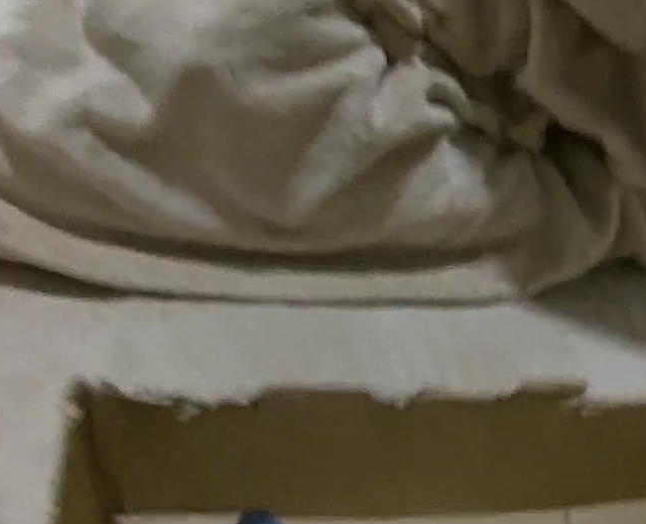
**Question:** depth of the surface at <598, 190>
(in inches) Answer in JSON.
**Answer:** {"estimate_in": 14.7}

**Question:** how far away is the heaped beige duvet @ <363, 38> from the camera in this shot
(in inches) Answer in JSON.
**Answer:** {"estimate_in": 12.6}

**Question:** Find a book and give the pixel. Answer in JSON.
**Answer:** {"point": null}

